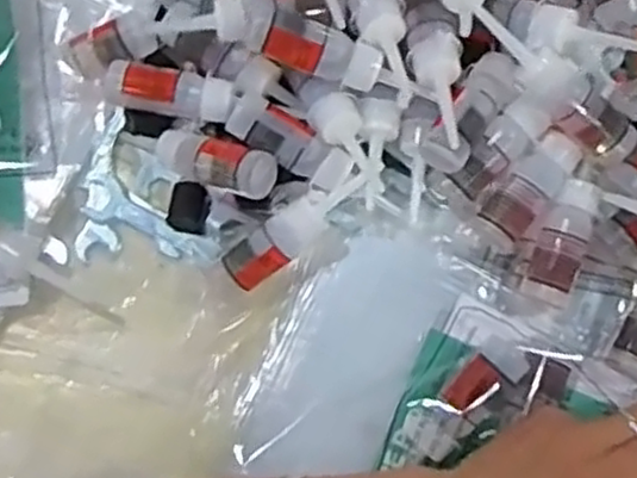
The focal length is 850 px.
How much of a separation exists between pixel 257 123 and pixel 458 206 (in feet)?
0.407

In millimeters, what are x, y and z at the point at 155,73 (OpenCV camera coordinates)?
(-90, -92, 463)

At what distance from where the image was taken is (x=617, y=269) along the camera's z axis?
47.2 cm

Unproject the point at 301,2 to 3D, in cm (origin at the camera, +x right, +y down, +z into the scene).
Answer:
(-0.9, -12.9, 45.8)

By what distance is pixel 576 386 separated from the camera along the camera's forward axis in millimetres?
458

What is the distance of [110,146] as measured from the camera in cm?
49.5

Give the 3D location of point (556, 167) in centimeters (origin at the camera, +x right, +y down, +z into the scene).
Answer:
(12.8, -3.9, 45.7)

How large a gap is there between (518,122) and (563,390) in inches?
5.72

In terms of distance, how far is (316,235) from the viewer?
45.9cm

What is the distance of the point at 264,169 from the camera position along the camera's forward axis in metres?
0.445

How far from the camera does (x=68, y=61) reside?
47.1 centimetres

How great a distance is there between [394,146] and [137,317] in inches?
6.80

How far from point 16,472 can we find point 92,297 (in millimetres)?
104

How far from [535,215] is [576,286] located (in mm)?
47

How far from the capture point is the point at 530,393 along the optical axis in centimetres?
44.3

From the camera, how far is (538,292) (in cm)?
45.7

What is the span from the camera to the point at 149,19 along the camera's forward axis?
1.555 ft

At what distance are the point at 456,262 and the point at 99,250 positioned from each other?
0.205 m
